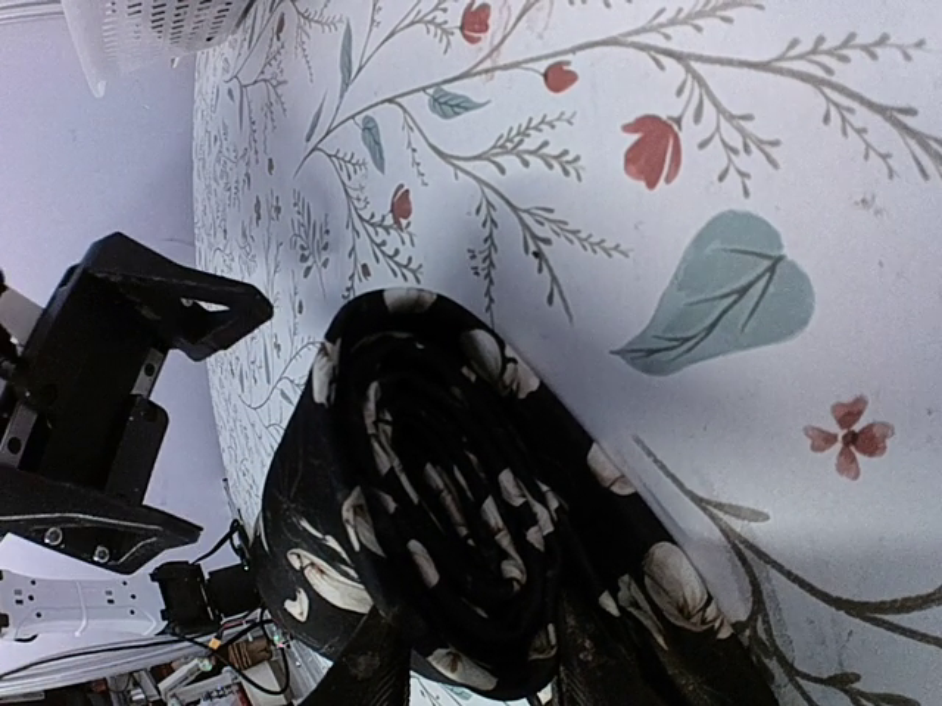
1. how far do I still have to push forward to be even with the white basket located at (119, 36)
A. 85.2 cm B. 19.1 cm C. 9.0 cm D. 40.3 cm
B
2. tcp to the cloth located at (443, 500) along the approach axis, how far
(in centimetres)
0.6 cm
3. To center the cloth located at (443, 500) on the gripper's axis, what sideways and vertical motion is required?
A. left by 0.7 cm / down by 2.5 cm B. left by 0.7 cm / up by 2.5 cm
B
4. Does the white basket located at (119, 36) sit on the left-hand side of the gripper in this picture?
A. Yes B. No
A
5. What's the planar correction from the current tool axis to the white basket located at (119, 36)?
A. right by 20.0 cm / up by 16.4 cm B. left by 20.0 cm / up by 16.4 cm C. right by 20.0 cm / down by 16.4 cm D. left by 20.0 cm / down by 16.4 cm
B
